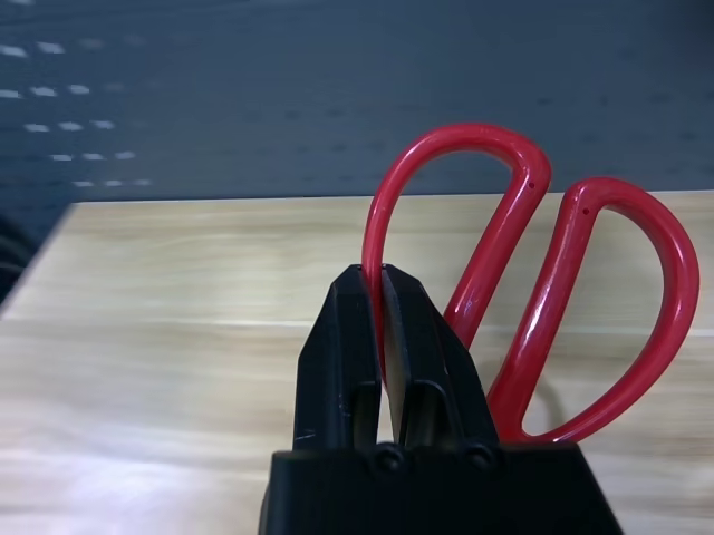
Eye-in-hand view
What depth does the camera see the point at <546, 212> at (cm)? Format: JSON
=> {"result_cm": 25.9}
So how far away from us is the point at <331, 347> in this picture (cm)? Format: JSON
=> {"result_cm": 9.5}
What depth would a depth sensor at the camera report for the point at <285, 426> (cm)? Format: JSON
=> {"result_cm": 20.7}
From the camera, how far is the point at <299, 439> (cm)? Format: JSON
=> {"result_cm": 7.6}
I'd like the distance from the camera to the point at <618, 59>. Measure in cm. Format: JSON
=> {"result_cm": 19.6}
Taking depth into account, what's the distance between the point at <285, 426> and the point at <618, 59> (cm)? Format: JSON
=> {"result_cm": 22.7}
